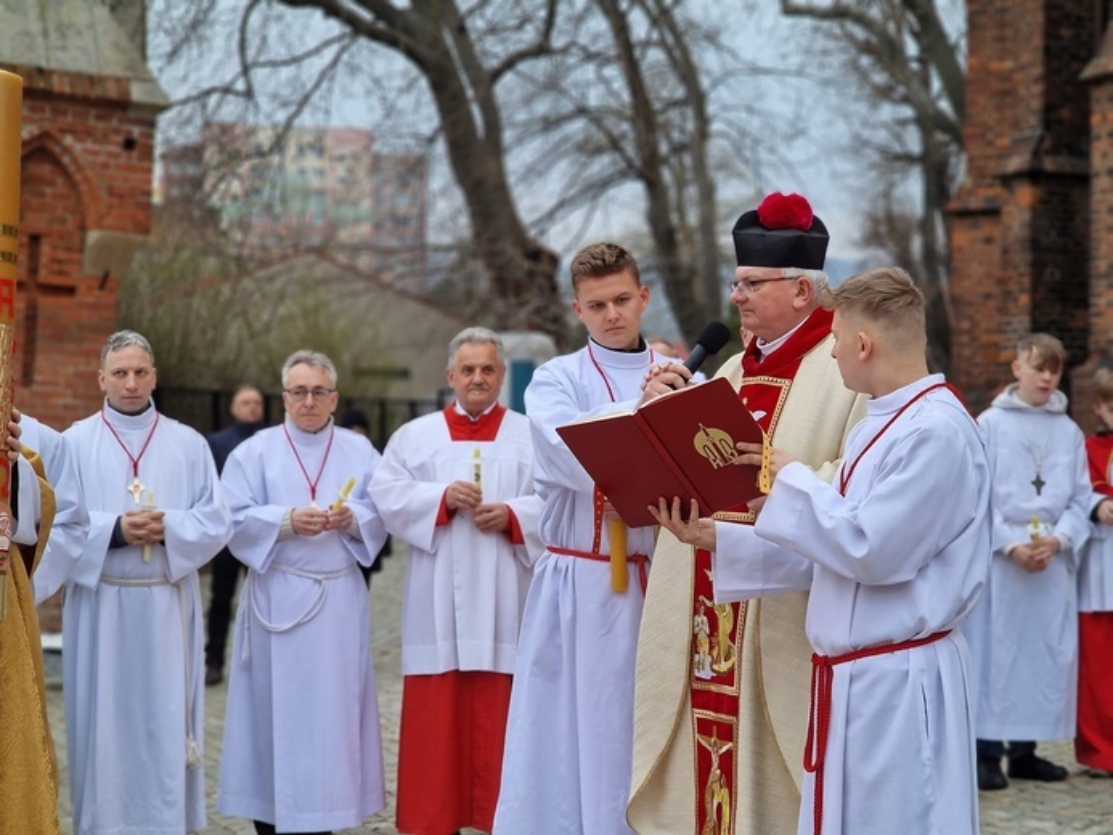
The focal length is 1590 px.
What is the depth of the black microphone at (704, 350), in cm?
471.1
